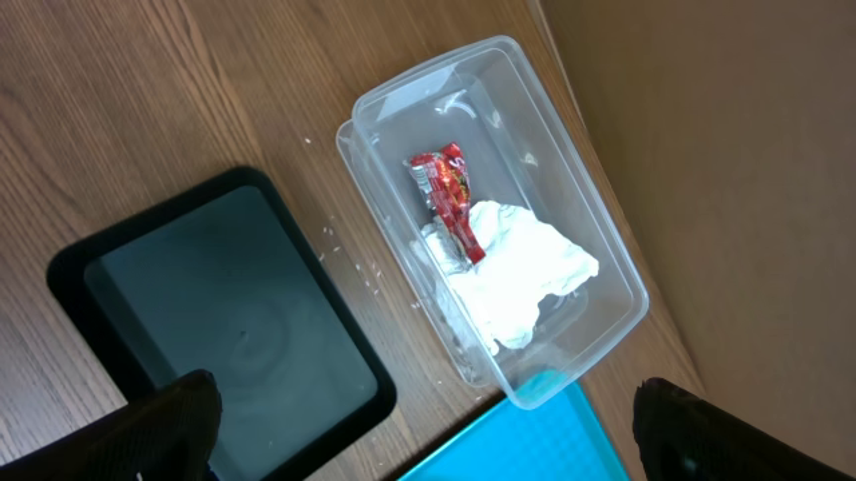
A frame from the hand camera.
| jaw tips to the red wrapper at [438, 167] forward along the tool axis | 38.7 centimetres |
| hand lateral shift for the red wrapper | 0.8 centimetres right |
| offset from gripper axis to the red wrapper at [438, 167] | 0.8 centimetres right, then 6.4 centimetres down |
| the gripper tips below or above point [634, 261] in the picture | below |
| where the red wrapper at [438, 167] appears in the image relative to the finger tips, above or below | above |
